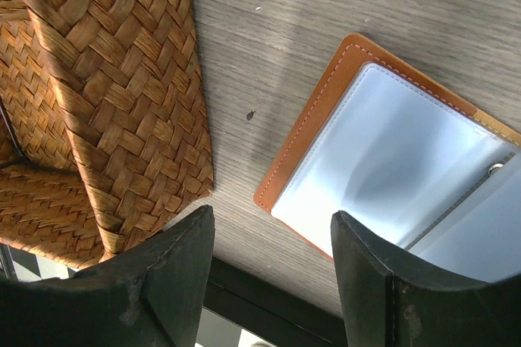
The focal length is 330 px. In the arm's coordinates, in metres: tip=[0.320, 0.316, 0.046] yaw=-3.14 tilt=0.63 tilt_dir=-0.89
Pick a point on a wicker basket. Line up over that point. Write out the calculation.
Wicker basket: at (90, 54)
Spot straight below the gripper: (299, 185)
Error right in the picture ~ -0.056 m
Error up in the picture ~ 0.068 m
Picture right, in the arm's axes = (cos(yaw), sin(yaw)) = (cos(-3.14), sin(-3.14)) = (-1.000, -0.002)
Picture up, in the arm's axes = (-sin(yaw), cos(yaw)) = (0.002, -1.000)
Move = error right * picture right + error up * picture up = -0.056 * (-1.000, -0.002) + 0.068 * (0.002, -1.000) = (0.056, -0.068) m
Goal = tip + move = (0.320, 0.316) + (0.056, -0.068) = (0.376, 0.248) m
Length of the move = sqrt(0.056**2 + (-0.068)**2) = 0.088 m
Lined up to begin with (within 0.02 m)? 0.088 >= 0.02, so no
